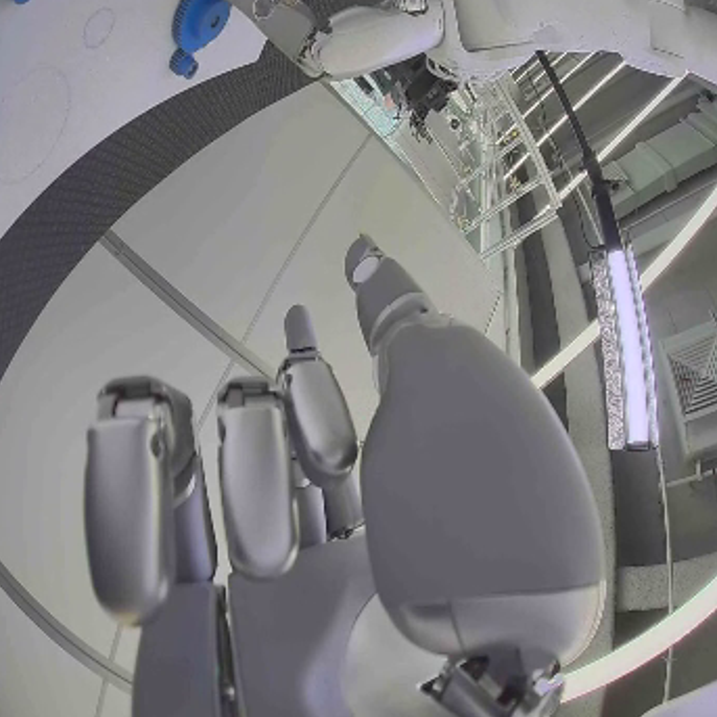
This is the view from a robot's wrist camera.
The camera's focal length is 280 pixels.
When the point at (586, 270) and the point at (343, 235) are compared by distance to the camera, the closer is the point at (343, 235).
The distance from the camera to the point at (525, 297) comes out to 79.7 inches.
The camera sees the point at (421, 247) at a depth of 40.2 inches.
From the viewpoint of this photo, the point at (205, 268) is 29.9 inches away.
